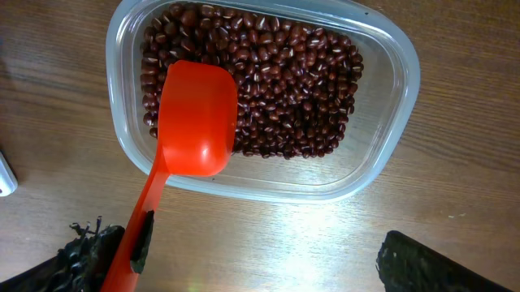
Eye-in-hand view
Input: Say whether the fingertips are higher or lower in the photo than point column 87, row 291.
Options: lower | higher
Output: higher
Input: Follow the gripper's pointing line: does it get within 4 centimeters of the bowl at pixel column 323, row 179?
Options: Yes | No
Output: No
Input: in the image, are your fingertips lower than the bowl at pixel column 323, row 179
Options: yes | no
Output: yes
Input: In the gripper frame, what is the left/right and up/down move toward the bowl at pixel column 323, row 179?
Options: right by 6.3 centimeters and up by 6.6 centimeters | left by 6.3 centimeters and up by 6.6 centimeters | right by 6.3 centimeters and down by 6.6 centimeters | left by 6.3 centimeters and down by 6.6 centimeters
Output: right by 6.3 centimeters and down by 6.6 centimeters
